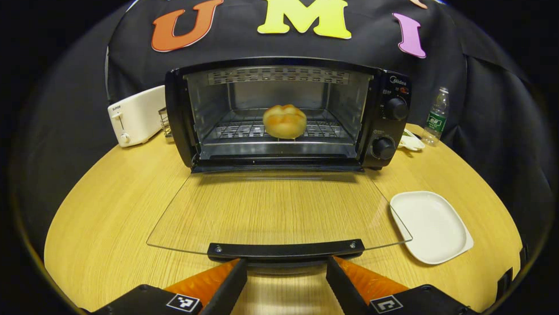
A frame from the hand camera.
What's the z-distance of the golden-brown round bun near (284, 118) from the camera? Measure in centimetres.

24.6 centimetres

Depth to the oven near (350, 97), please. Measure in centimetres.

26.1 centimetres

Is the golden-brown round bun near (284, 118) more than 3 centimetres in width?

yes

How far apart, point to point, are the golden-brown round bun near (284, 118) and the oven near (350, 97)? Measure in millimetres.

123 millimetres

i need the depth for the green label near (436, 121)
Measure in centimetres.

36.4 centimetres

